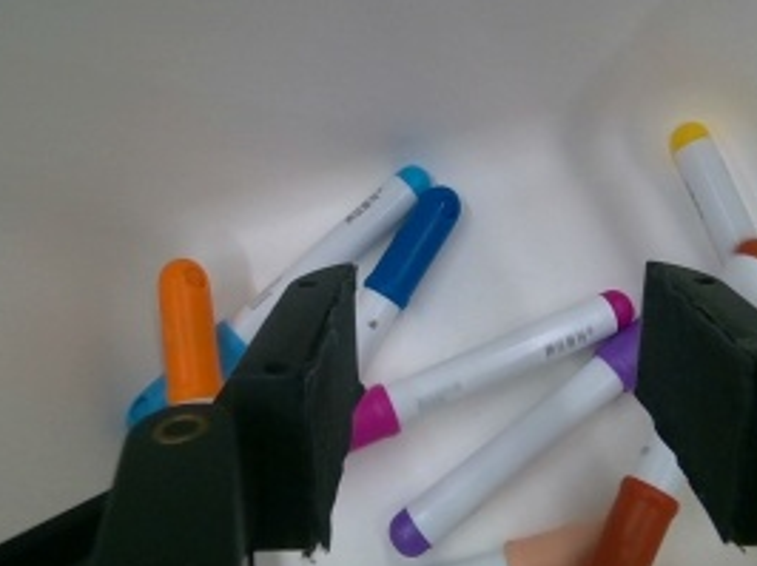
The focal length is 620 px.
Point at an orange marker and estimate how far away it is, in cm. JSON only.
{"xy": [183, 288], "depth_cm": 20.1}
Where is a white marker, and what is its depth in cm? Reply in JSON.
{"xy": [394, 402], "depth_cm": 21.1}
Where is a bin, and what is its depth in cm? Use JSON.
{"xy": [138, 95], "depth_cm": 16.9}
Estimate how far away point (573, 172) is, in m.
0.24
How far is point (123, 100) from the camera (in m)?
0.17
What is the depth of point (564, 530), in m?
0.20
